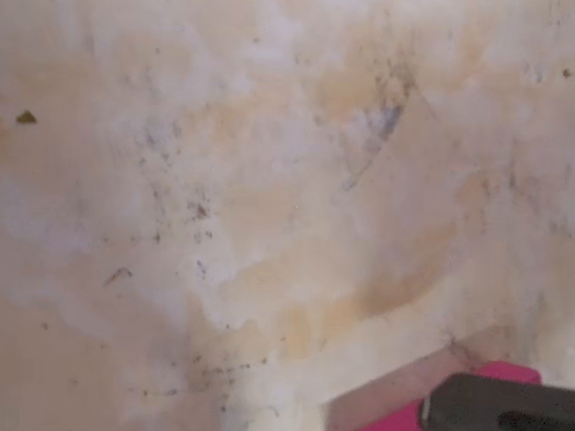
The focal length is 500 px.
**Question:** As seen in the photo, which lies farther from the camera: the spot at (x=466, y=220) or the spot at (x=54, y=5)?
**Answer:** The spot at (x=466, y=220).

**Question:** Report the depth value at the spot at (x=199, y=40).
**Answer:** 11.5 centimeters.

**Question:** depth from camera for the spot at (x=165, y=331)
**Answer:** 10.7 centimeters.

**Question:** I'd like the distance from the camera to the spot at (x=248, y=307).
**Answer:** 11.6 centimeters.

